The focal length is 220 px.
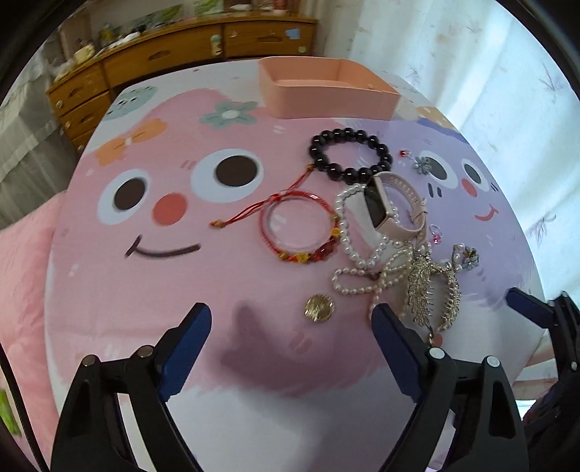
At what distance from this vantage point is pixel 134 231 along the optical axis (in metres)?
0.16

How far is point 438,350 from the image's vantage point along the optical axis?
0.07 m

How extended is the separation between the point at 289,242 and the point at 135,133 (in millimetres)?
254

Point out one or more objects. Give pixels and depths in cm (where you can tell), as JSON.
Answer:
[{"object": "gold coin", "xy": [319, 308], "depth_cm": 14.8}, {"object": "pink watch", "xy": [395, 207]}, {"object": "black bead bracelet", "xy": [350, 154]}, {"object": "silver comb clip", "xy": [430, 287], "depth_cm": 16.1}, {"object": "red cord bracelet", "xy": [301, 227]}, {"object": "cartoon tablecloth", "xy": [145, 283], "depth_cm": 14.3}]

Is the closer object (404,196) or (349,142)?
(404,196)

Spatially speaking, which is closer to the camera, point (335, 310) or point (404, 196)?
point (335, 310)

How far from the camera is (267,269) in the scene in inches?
6.19

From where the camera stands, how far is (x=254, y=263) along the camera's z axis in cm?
15.8

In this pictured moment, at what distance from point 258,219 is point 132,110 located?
308 mm

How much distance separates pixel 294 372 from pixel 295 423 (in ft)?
0.12

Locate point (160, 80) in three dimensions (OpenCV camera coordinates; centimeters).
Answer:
(-24.8, -32.0, 28.9)

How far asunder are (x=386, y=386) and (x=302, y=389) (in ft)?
0.20

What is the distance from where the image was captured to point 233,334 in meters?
0.14

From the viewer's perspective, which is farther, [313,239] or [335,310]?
[313,239]

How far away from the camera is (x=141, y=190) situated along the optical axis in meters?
0.18

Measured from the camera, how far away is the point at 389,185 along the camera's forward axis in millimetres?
205

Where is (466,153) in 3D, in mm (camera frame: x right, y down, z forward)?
(314, -165, 275)

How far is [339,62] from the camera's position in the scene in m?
0.27
